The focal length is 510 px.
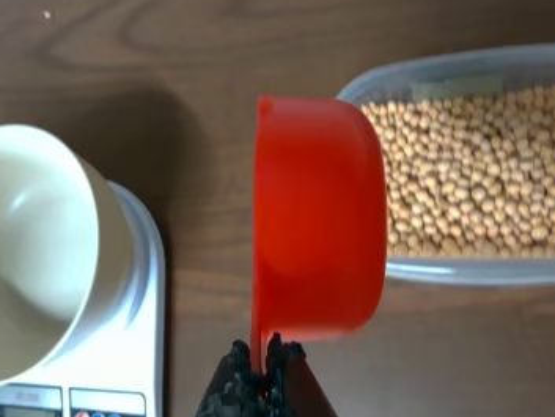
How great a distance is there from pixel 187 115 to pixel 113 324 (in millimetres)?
172

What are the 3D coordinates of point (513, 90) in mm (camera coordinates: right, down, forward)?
(128, -64, 285)

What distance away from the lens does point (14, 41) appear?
0.487 metres

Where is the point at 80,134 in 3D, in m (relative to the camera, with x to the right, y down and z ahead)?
(-0.173, -0.065, 0.439)

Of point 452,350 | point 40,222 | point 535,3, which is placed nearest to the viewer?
point 452,350

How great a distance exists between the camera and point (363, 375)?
1.087 feet

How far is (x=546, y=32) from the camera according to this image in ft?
1.105

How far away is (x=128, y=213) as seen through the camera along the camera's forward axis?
37.0 cm

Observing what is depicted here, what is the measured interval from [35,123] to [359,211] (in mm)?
442

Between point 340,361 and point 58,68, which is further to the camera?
point 58,68

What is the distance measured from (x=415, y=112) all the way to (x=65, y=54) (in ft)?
1.097

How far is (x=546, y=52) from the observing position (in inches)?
10.40

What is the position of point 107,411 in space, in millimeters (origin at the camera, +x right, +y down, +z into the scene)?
(-123, 147, 361)

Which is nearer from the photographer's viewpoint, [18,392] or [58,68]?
[18,392]

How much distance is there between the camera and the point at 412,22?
1.198 feet

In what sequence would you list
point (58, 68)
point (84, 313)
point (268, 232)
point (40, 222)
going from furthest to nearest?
point (58, 68) → point (40, 222) → point (84, 313) → point (268, 232)

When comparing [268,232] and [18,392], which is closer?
[268,232]

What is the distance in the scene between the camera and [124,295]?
0.346 meters

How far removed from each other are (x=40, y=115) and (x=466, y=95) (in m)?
0.366

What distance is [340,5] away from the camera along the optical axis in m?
0.385

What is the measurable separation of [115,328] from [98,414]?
0.068 metres

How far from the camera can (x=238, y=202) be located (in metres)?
0.381

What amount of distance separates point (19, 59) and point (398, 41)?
1.170 ft
